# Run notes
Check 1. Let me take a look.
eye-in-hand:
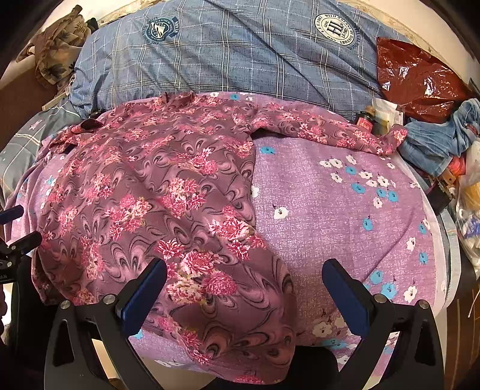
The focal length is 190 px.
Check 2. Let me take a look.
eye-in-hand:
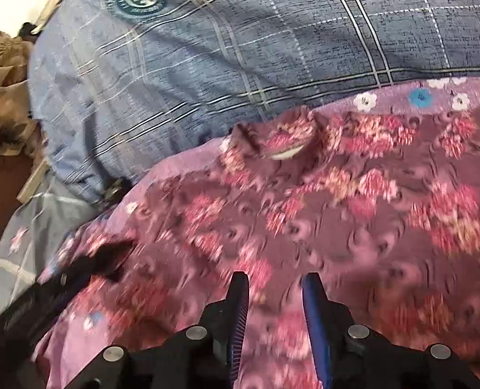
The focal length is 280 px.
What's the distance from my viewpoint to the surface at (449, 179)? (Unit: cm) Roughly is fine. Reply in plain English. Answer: The surface at (449, 179) has a depth from the camera of 16 cm.
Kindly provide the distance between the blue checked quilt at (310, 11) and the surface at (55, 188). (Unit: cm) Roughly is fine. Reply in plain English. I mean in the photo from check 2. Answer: Going straight from the blue checked quilt at (310, 11) to the surface at (55, 188) covers 64 cm.
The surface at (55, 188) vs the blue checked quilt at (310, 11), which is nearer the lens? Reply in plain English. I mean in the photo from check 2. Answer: Of the surface at (55, 188) and the blue checked quilt at (310, 11), nearest the camera position is the blue checked quilt at (310, 11).
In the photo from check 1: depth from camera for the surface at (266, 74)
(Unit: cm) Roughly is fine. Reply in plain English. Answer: The distance from the camera to the surface at (266, 74) is 40 cm.
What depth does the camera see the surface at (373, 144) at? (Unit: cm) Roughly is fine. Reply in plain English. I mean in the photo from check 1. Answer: As far as I can tell, the surface at (373, 144) is 29 cm from the camera.
